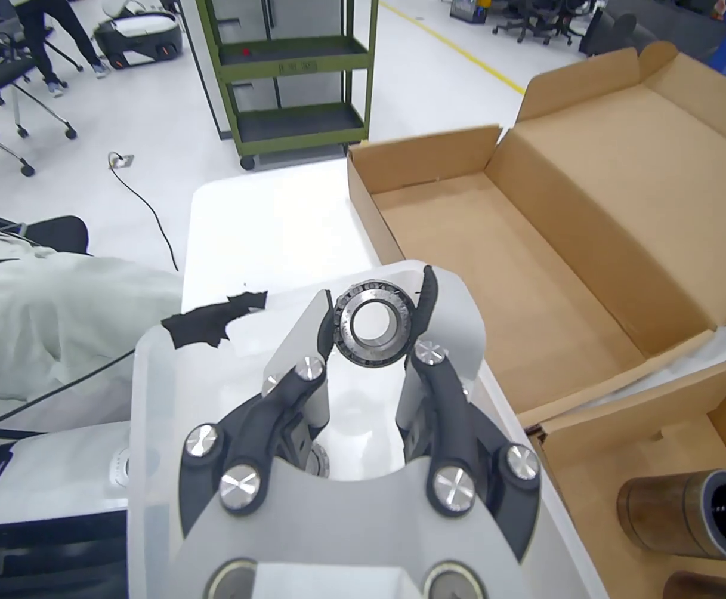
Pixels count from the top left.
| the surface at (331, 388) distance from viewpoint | 9.7 inches |
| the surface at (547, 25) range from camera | 93.4 inches |
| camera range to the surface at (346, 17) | 44.8 inches |
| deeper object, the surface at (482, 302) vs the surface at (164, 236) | the surface at (164, 236) |
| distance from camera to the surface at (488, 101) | 67.7 inches |
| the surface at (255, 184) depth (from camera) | 15.5 inches |
